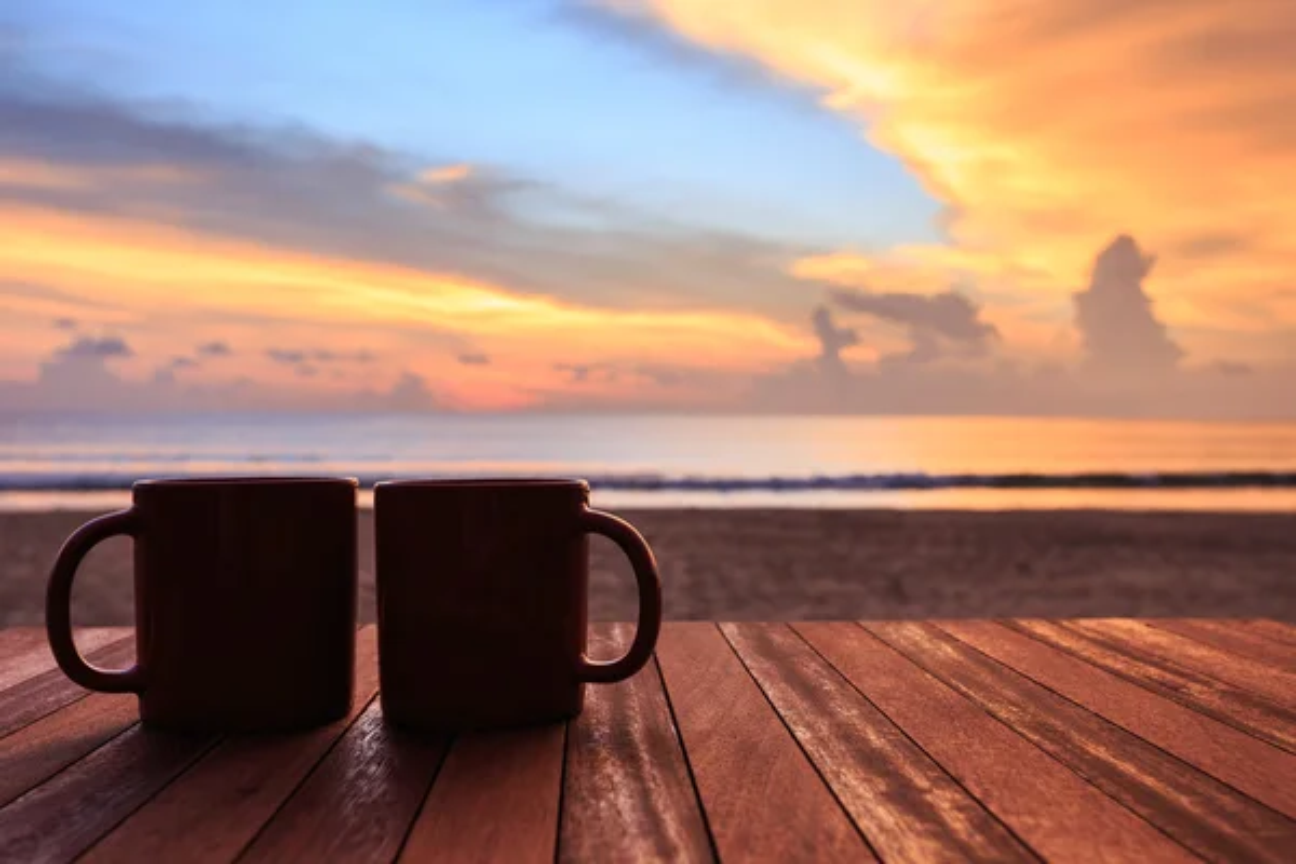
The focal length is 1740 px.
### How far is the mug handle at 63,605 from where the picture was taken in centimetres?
64.3 centimetres

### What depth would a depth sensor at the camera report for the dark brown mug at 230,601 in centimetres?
64.7 centimetres

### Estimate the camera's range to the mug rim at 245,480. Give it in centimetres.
65.7 centimetres

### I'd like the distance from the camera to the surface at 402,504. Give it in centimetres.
65.1 centimetres

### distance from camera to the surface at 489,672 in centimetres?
65.0 centimetres

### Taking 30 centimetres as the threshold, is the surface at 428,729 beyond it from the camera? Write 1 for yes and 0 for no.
1

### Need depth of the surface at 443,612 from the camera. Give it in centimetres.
64.7 centimetres

